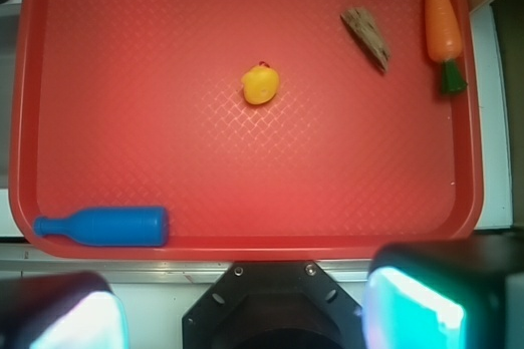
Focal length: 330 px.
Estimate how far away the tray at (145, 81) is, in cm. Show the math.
Actual size ≈ 40.7 cm
Opposite edges: (14, 95), (476, 95)
Size in pixels = 476 − 14 = 462 px
Distance = focal length × actual size / size in pixels = 330 × 40.7 / 462 = 29.1 cm
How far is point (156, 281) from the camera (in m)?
0.283
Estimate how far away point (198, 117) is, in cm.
29.1
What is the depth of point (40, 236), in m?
0.272
